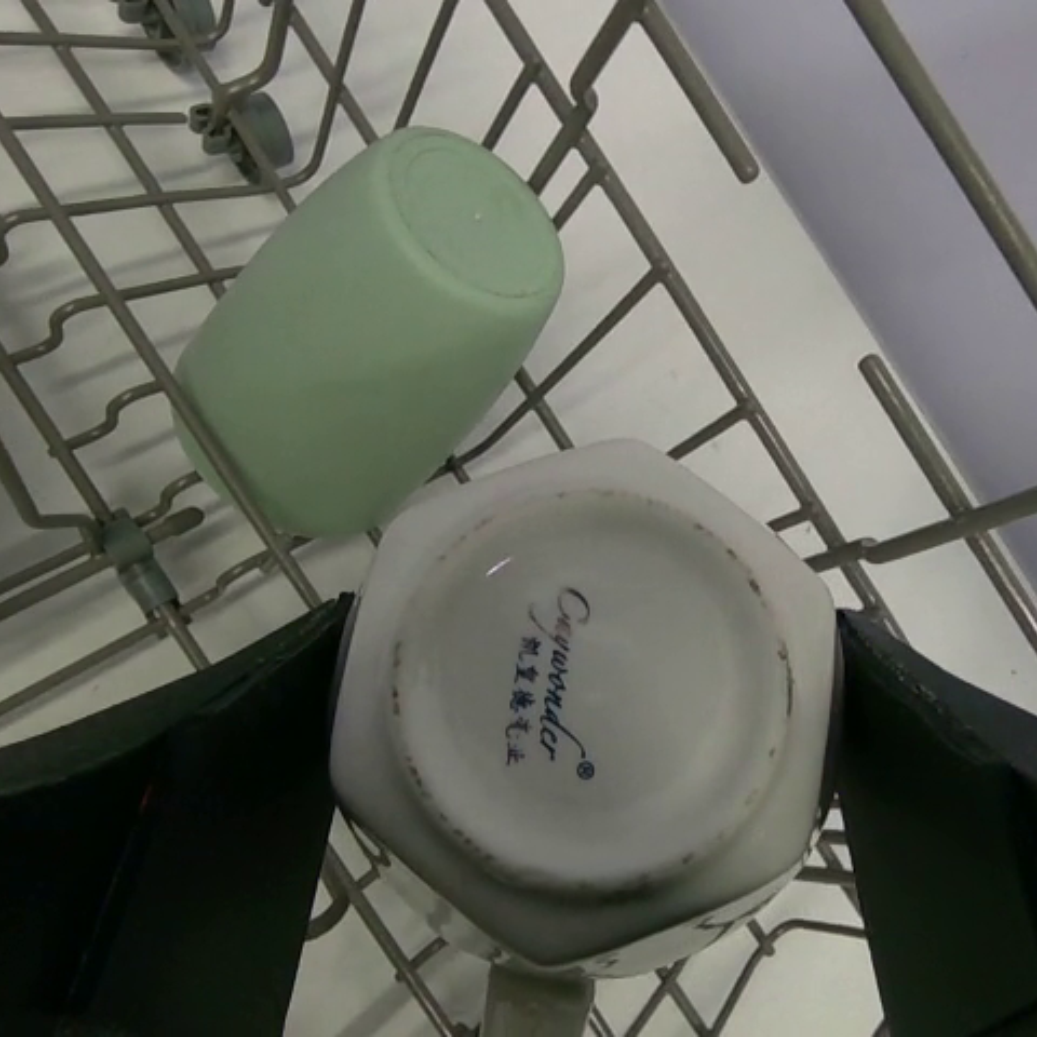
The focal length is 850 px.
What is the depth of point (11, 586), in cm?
23.3
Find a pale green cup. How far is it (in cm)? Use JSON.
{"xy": [374, 325], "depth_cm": 19.7}
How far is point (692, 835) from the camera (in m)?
0.099
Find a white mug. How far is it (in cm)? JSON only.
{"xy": [588, 703], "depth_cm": 10.4}
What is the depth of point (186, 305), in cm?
29.0
